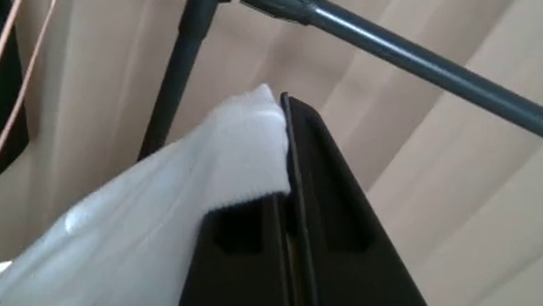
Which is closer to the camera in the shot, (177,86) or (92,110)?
(177,86)

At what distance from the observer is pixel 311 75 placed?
2.472 ft

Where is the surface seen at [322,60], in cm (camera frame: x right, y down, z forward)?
(8.3, -15.2, 73.4)

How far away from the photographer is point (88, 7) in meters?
0.728

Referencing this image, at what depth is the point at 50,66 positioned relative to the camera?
0.807 m

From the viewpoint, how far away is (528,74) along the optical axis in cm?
68.2

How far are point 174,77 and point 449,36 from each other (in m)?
0.481

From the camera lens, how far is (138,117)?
0.862 meters

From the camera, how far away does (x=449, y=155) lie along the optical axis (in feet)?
2.658

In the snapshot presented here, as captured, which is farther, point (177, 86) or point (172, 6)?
point (172, 6)

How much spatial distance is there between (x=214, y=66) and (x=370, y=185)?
375 millimetres

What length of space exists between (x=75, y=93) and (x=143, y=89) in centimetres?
14.6

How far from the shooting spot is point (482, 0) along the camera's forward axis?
63.3cm

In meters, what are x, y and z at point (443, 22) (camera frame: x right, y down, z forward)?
(0.251, -0.191, 0.661)

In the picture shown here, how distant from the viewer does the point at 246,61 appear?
0.753 meters

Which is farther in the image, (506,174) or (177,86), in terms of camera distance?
(506,174)

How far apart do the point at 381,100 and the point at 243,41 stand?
0.825 feet

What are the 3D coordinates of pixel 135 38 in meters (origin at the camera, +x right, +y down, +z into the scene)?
(-0.236, -0.199, 0.754)

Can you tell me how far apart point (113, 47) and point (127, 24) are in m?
0.060

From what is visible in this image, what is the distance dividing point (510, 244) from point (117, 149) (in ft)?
2.691

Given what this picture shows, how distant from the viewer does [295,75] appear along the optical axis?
2.487ft
